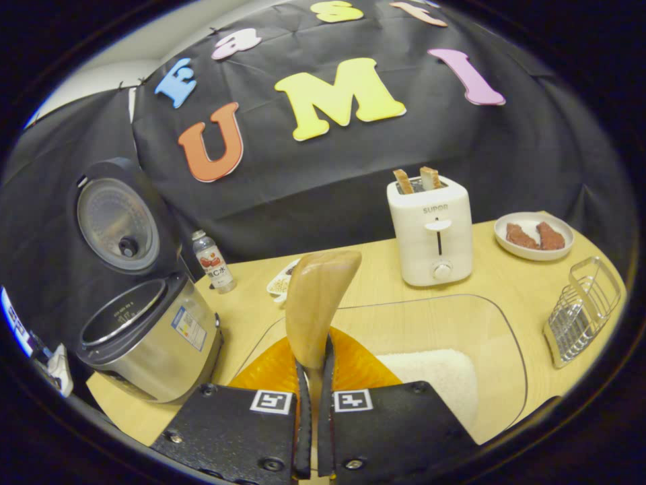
> From where this photo was taken, how far away is point (455, 340)? Use a full sentence.
Measured from the camera, point (455, 340) is 21.7 cm away.
> How far away does point (140, 281) sit from the point where this was shot? Use a full sentence.
Point (140, 281) has a depth from the camera of 28.7 cm.
> Find the distance between point (188, 187) and the camera. Use a full sentence.
Seen from the camera, point (188, 187) lies at a depth of 71.7 cm.
> What is the distance between the camera and point (338, 360)? Use a full sentence.
Judging by eye, point (338, 360) is 9.5 cm from the camera.
> How far are point (140, 281) and point (232, 370) from each other? Use a full sentence.
A straight line from point (140, 281) to point (232, 370) would be 24.5 cm long.
